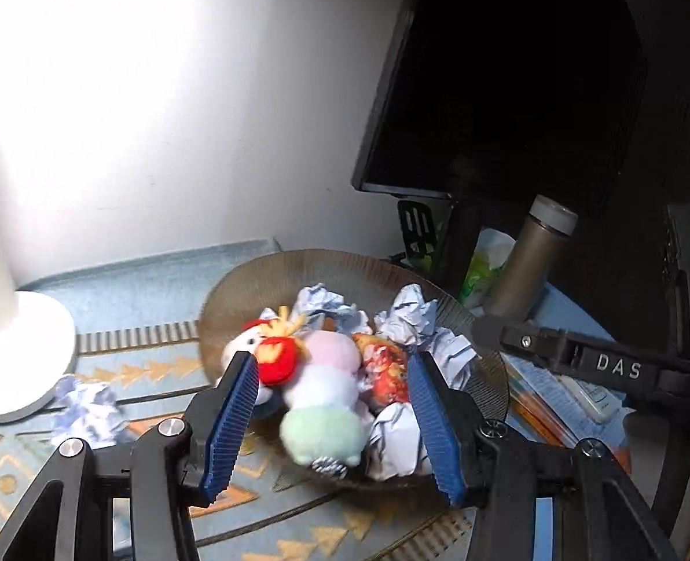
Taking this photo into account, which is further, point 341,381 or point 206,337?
point 206,337

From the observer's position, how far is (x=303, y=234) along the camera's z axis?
0.460 metres

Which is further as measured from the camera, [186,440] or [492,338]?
[492,338]

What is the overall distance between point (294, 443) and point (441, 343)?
6.65 inches

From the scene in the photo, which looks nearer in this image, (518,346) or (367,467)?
(518,346)

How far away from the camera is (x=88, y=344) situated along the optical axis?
268 mm

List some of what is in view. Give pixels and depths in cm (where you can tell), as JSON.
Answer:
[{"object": "orange snack packet", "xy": [386, 374], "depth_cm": 24.5}, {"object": "small red-and-yellow plush", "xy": [276, 356], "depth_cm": 21.9}, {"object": "ribbed brown bowl", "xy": [241, 287], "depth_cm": 31.9}, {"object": "white desk lamp", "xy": [7, 351]}, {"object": "pastel plush toy", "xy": [328, 403], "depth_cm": 21.0}]

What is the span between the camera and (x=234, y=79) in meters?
0.298

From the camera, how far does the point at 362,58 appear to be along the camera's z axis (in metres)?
0.354

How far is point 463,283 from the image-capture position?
500 mm

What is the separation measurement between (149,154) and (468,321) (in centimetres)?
36.5

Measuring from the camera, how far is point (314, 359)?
0.781 feet

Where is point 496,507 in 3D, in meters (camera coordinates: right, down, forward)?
(0.030, 0.044, 0.054)

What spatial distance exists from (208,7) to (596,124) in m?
0.565

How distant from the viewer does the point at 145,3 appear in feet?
0.670

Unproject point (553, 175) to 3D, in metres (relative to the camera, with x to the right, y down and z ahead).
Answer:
(0.313, -0.153, 0.449)

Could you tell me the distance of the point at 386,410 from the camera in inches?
8.46

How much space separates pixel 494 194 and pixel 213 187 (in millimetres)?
345
